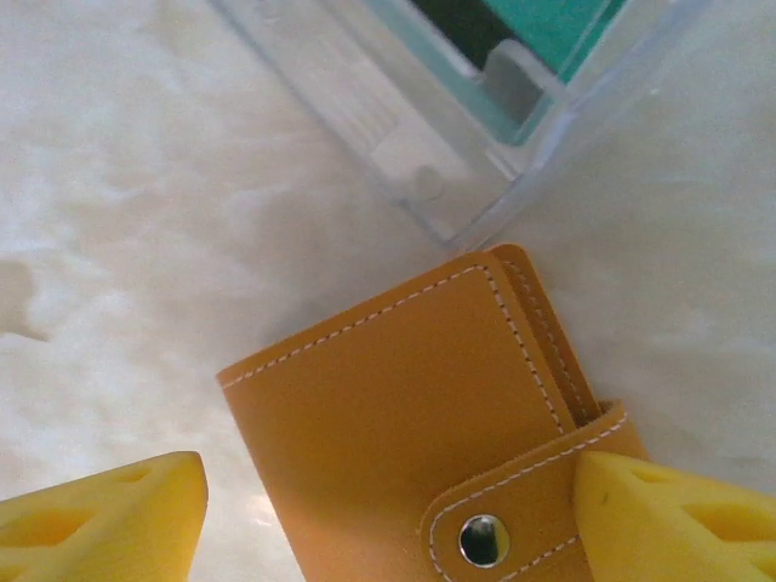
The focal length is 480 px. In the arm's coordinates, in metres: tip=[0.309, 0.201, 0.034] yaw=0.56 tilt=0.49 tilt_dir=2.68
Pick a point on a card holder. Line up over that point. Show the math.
Card holder: pixel (400, 412)
Where the gripper would land: (391, 476)
Error right in the picture ≈ 0.001 m
Error up in the picture ≈ 0.013 m
Picture right, in the arm's axes = (cos(yaw), sin(yaw)) = (cos(0.56), sin(0.56)) = (0.847, 0.531)
Picture up, in the arm's axes = (-sin(yaw), cos(yaw)) = (-0.531, 0.847)
Move = error right × picture right + error up × picture up = 0.001 × (0.847, 0.531) + 0.013 × (-0.531, 0.847) = (-0.006, 0.012) m
Goal = tip + move = (0.309, 0.201) + (-0.006, 0.012) = (0.303, 0.213) m
Distance to move = √((-0.006)² + 0.012²) = 0.013 m
Lined up before moving (within 0.02 m)? 0.013 < 0.02, so yes
